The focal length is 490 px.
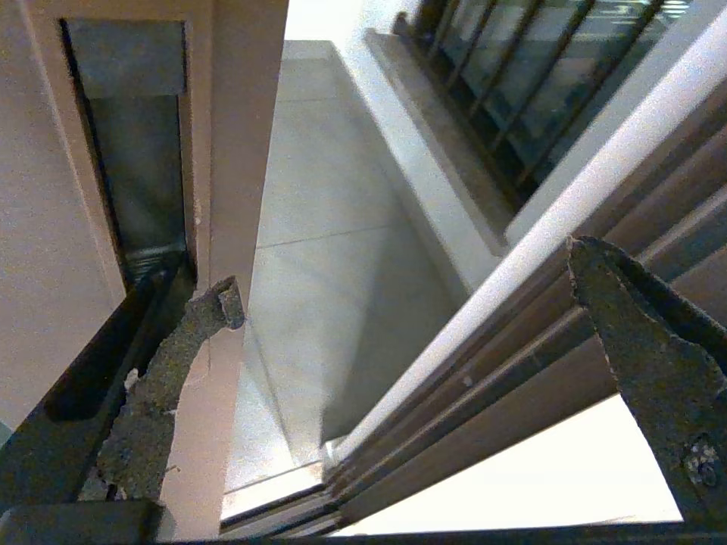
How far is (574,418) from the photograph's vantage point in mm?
448

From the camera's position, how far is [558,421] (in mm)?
466

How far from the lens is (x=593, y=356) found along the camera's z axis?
1.314 ft

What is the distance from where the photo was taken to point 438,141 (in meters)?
1.440

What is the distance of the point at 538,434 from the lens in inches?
19.56

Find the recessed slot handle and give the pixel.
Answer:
(130, 144)

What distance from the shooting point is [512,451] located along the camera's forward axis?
1.795 feet

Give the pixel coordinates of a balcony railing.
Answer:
[509,83]
